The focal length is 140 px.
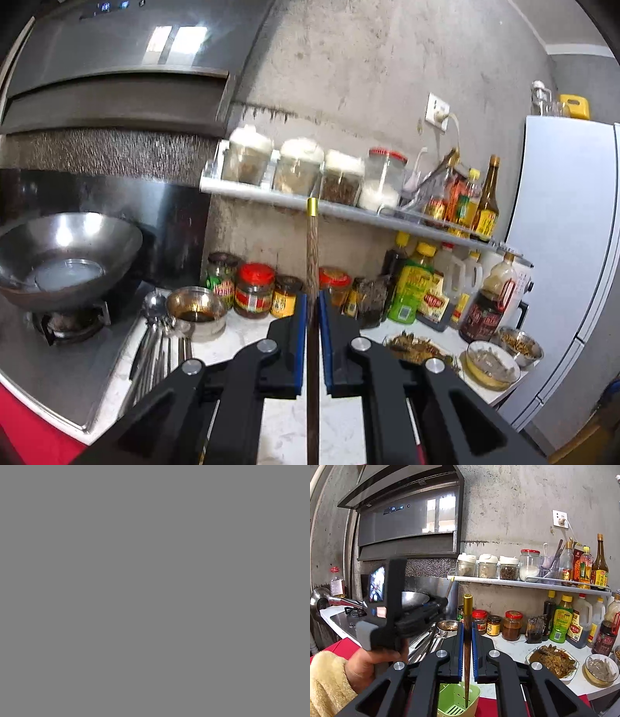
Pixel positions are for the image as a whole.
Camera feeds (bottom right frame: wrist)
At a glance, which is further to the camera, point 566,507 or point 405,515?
point 405,515

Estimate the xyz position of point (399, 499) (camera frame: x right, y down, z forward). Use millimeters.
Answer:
(-410, -572, 648)

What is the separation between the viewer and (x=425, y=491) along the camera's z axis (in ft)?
1.950

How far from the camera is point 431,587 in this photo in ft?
2.507

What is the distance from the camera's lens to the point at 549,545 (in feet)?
1.796

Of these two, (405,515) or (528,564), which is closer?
(528,564)

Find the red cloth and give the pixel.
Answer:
(487, 714)

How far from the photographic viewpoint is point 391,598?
0.472ft

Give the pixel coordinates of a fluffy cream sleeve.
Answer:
[315,685]

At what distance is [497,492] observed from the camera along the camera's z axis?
562 millimetres

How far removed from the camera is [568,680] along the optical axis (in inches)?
11.38

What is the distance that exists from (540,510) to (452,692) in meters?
0.789

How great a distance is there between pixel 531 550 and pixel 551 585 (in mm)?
163

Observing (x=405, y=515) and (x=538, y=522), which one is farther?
(x=405, y=515)

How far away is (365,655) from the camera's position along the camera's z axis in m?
0.120

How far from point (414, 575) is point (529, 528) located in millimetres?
681

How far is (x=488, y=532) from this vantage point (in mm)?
624

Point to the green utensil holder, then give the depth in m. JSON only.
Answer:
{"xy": [458, 705], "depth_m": 0.249}

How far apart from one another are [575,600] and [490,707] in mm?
606

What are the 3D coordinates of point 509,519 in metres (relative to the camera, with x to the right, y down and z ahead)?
(0.214, -0.349, 0.581)
